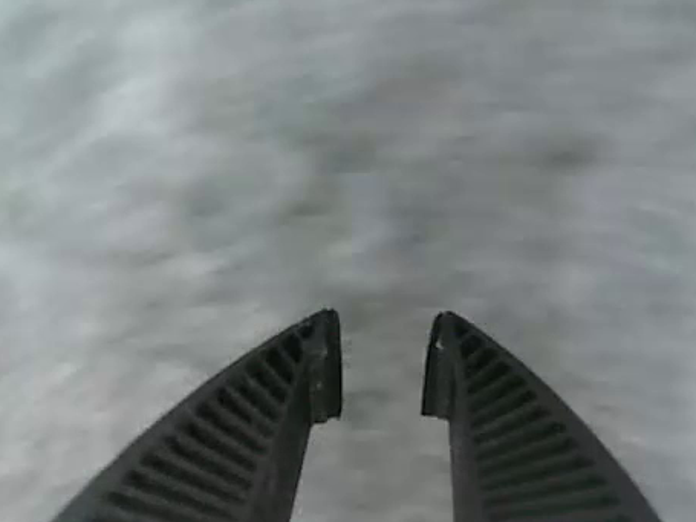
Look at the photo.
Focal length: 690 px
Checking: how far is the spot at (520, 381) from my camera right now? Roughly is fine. approx. 106 millimetres
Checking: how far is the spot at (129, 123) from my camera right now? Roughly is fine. approx. 129 millimetres
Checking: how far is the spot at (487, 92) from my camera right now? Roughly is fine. approx. 124 millimetres
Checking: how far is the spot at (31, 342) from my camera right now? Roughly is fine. approx. 139 millimetres
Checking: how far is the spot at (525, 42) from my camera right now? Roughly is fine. approx. 122 millimetres
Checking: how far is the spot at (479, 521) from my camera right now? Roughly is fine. approx. 85 millimetres
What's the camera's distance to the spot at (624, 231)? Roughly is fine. approx. 128 millimetres
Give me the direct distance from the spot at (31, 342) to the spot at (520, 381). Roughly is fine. approx. 94 millimetres
